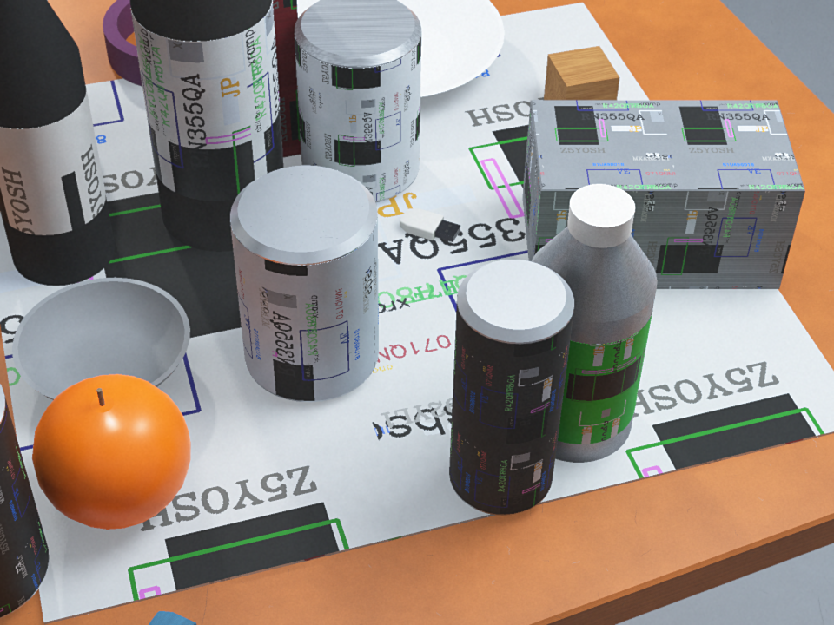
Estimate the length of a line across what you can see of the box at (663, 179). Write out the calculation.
Actual span ≈ 11.0 cm
Edge pixels: (663, 100), (663, 288)
Span in the image = 288 - 100 = 188 px
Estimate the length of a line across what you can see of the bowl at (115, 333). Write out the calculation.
Actual span ≈ 9.4 cm
Edge pixels: (12, 347), (189, 324)
Span in the image = √((189 - 12)² + (347 - 324)²) = 178 px
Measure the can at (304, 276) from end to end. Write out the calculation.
Actual span ≈ 12.6 cm
Edge pixels: (303, 166), (306, 401)
Span in the image = √((306 - 303)² + (401 - 166)²) = 235 px
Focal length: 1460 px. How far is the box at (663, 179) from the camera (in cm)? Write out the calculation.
Depth = focal length · actual span / span in the image = 1460 · 11.0 / 188 = 85.4 cm
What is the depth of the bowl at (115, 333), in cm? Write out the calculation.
Depth = focal length · actual span / span in the image = 1460 · 9.4 / 178 = 77.1 cm
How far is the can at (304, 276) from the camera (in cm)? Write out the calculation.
Depth = focal length · actual span / span in the image = 1460 · 12.6 / 235 = 78.3 cm
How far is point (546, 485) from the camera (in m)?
0.731
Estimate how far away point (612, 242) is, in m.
0.672
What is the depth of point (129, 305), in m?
0.820
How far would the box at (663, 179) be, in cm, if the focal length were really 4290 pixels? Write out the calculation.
Depth = focal length · actual span / span in the image = 4290 · 11.0 / 188 = 251.0 cm
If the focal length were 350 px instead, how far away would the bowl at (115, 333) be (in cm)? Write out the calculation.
Depth = focal length · actual span / span in the image = 350 · 9.4 / 178 = 18.5 cm
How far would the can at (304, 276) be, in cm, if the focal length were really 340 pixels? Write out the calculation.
Depth = focal length · actual span / span in the image = 340 · 12.6 / 235 = 18.2 cm
